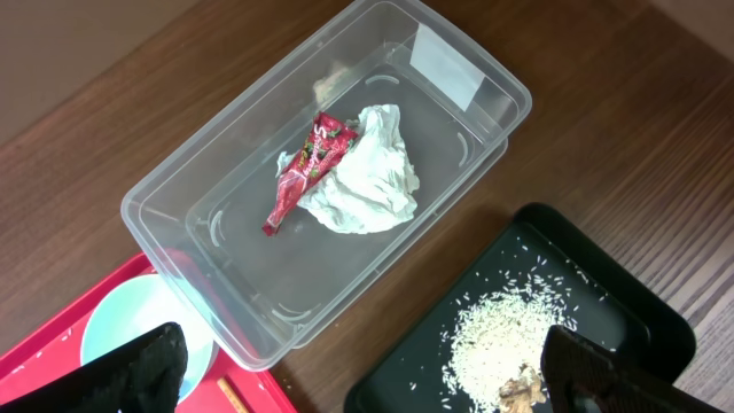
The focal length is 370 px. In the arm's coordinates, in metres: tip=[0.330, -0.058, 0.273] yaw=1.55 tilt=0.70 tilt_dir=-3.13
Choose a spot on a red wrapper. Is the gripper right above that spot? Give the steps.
Red wrapper: at (329, 141)
Going straight down, the gripper lands at: (373, 318)
Error right in the image ≈ -0.044 m
Error up in the image ≈ 0.172 m
Image right, in the arm's axes = (cos(yaw), sin(yaw)) = (cos(1.55), sin(1.55)) = (0.021, 1.000)
Image up, in the arm's axes = (-sin(yaw), cos(yaw)) = (-1.000, 0.021)
Move = error right · image right + error up · image up = -0.044 · (0.021, 1.000) + 0.172 · (-1.000, 0.021) = (-0.173, -0.040) m
Target = tip + move = (0.330, -0.058) + (-0.173, -0.040) = (0.157, -0.098) m
Distance to move = √((-0.173)² + (-0.040)²) = 0.178 m
Lined up (within 0.02 m)? 0.178 ≥ 0.02, so no
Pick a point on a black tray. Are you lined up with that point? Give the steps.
Black tray: at (631, 322)
Going straight down, the gripper lands at: (373, 318)
Error right in the image ≈ 0.253 m
Error up in the image ≈ -0.004 m
Image right, in the arm's axes = (cos(yaw), sin(yaw)) = (cos(1.55), sin(1.55)) = (0.021, 1.000)
Image up, in the arm's axes = (-sin(yaw), cos(yaw)) = (-1.000, 0.021)
Move = error right · image right + error up · image up = 0.253 · (0.021, 1.000) + (-0.004) · (-1.000, 0.021) = (0.009, 0.253) m
Target = tip + move = (0.330, -0.058) + (0.009, 0.253) = (0.339, 0.195) m
Distance to move = √(0.009² + 0.253²) = 0.253 m
Lined up (within 0.02 m)? 0.253 ≥ 0.02, so no
